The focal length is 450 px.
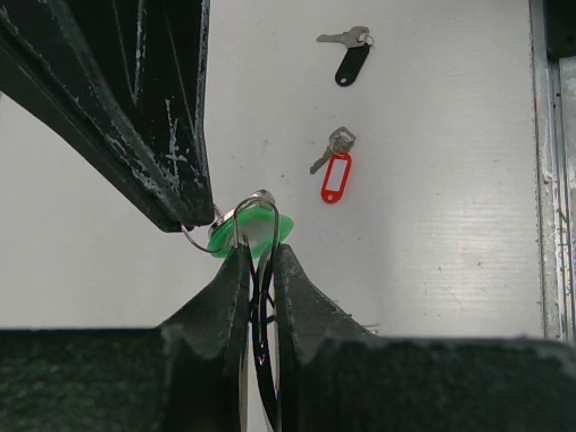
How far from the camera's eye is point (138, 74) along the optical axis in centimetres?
10.9

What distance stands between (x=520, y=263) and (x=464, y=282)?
0.042 metres

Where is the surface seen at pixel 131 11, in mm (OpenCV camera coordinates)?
(-40, -52, 109)

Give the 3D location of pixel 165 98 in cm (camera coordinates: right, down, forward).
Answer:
(-3.4, -3.2, 12.0)

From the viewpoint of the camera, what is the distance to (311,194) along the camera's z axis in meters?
0.414

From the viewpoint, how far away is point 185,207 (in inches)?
4.57

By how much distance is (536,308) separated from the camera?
0.327m

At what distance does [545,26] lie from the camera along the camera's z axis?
0.362 m

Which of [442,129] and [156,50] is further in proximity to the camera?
[442,129]

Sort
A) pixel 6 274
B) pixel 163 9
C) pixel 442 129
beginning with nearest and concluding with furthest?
1. pixel 163 9
2. pixel 442 129
3. pixel 6 274

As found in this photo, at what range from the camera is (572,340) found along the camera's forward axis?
12.48 inches

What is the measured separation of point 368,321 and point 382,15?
0.286 meters

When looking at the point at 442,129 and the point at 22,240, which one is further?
the point at 22,240

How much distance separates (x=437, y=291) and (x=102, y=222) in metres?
0.371

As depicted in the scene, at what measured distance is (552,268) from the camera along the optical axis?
1.082ft

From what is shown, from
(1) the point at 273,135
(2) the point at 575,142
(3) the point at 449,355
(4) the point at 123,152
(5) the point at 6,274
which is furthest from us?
(5) the point at 6,274

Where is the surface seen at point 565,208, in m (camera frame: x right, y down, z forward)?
(0.204, -0.006, 0.335)

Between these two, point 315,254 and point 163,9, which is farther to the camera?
point 315,254

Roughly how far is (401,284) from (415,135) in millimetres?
128

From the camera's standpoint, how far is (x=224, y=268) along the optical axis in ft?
0.388

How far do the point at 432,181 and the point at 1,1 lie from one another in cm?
34.0

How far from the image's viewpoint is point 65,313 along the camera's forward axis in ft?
1.649

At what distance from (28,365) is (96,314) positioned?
19.74 inches
